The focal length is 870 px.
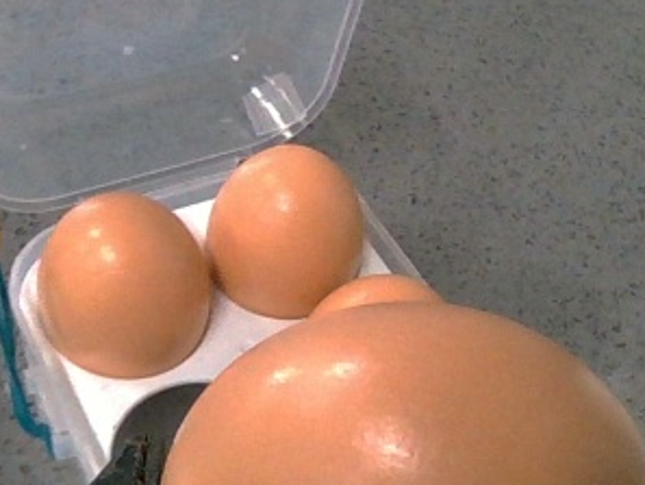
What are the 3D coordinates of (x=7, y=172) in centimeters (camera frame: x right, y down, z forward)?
(-7.7, -1.7, 20.7)

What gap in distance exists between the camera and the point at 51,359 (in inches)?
7.59

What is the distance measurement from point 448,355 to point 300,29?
0.16m

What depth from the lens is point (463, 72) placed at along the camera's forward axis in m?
0.35

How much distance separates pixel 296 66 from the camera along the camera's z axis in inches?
9.35

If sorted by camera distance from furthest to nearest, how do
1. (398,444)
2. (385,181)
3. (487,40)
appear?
(487,40)
(385,181)
(398,444)

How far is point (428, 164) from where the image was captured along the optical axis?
1.032 ft

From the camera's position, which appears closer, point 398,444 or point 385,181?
point 398,444

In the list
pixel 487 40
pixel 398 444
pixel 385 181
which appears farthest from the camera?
pixel 487 40

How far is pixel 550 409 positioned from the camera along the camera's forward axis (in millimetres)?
76

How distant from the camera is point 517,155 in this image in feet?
1.07

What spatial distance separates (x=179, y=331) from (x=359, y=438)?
0.425 feet

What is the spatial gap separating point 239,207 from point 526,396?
0.14 m

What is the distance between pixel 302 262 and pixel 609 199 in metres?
0.15

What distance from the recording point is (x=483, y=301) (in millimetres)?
276

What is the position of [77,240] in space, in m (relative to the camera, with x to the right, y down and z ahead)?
(-0.054, 0.000, 0.189)

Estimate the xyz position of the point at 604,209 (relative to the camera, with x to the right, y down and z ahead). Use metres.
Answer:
(0.101, -0.011, 0.315)

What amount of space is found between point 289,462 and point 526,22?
1.133 feet

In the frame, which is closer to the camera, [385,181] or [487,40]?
[385,181]

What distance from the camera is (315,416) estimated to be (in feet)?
0.25

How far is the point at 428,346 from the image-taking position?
0.08m

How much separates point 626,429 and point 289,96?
17.8 centimetres
